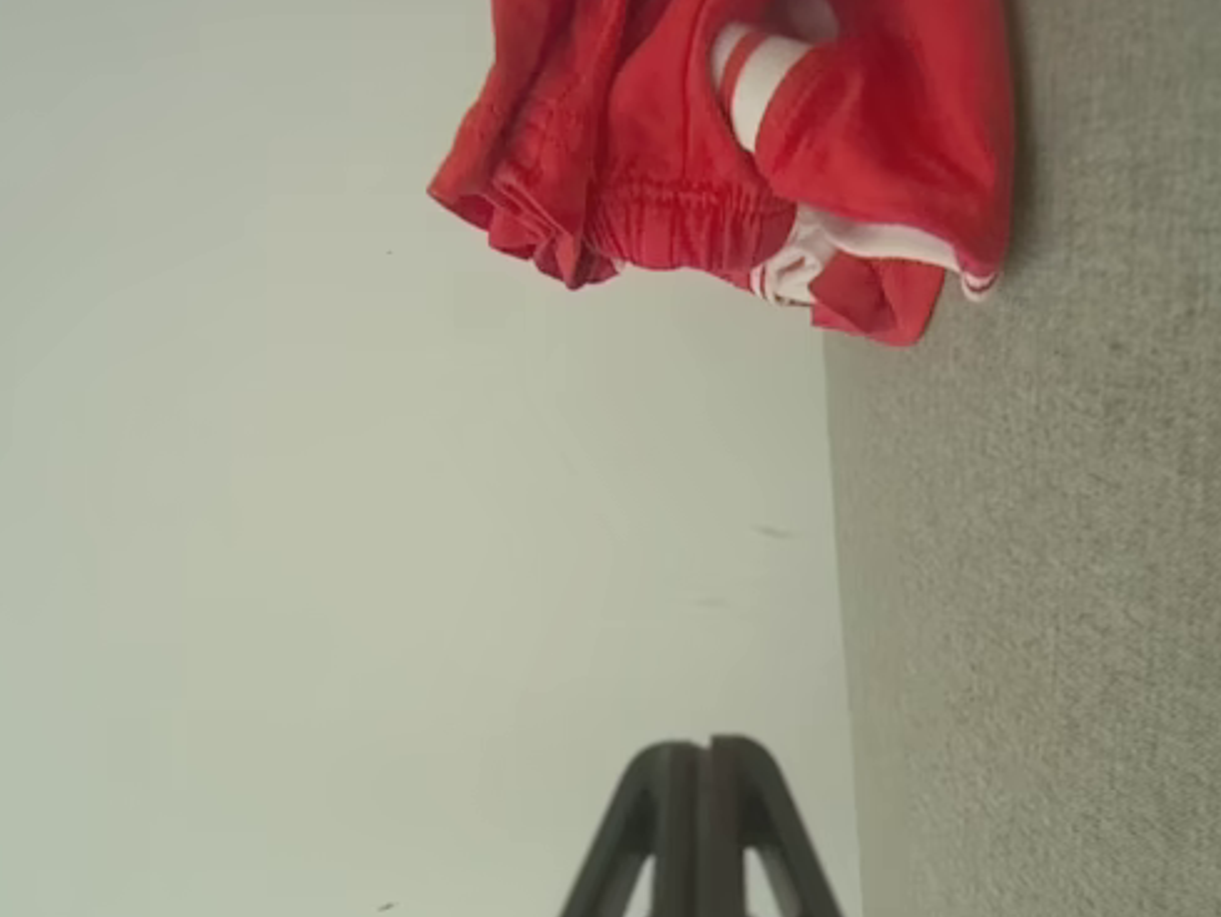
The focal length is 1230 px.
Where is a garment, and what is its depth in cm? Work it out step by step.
Position in the image: (738, 118)
Opposite edges: (494, 48), (1005, 48)
Size in pixels = 1005 - 494 = 511 px
Actual size ≈ 8.4 cm
Depth = focal length × actual size / size in pixels = 1230 × 8.4 / 511 = 20.2 cm
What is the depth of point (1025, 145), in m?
0.188
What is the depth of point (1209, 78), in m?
0.141
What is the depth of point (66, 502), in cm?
52.5
